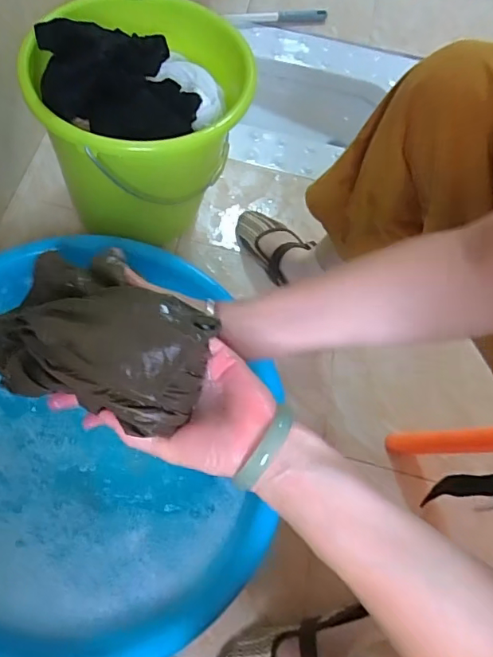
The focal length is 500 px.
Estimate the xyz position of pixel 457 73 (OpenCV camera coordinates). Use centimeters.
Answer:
(17.9, -22.3, 44.7)

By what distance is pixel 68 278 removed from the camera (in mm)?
454

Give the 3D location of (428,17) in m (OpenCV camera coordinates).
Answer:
(0.426, -0.745, 1.205)

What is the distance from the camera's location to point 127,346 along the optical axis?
13.62 inches

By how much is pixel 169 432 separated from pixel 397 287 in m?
0.200

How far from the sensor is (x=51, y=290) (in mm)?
463

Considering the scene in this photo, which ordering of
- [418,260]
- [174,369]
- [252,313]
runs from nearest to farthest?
1. [174,369]
2. [418,260]
3. [252,313]

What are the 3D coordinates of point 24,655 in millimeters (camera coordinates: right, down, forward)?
(-220, 317, 498)

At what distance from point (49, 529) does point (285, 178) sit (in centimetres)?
73.4

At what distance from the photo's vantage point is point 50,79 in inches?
21.74

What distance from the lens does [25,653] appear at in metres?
0.500

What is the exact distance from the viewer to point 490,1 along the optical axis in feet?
4.218

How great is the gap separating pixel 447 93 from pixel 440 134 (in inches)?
1.36

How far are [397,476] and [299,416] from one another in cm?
15.8

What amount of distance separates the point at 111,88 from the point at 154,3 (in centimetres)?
22.2

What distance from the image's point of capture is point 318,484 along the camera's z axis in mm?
335

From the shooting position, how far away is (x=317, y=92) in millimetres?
1160

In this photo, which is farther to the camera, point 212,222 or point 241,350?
point 212,222

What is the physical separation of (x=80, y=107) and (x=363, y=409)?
0.613 metres

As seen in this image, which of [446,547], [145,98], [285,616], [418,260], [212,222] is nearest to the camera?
[446,547]

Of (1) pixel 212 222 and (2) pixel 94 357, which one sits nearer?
(2) pixel 94 357

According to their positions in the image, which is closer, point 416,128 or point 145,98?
point 416,128

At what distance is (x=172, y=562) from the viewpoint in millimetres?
595
